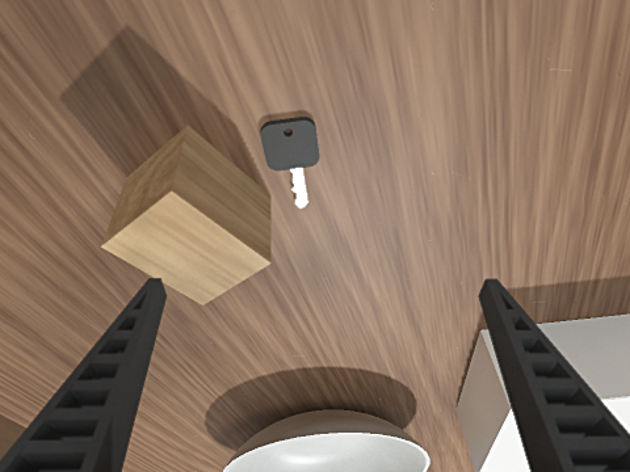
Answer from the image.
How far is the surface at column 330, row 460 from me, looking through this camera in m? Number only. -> 0.455
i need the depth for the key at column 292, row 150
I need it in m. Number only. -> 0.201
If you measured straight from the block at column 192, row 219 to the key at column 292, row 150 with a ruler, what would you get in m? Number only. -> 0.056
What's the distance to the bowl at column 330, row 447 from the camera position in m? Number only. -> 0.442
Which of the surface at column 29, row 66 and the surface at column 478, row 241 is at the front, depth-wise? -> surface at column 29, row 66
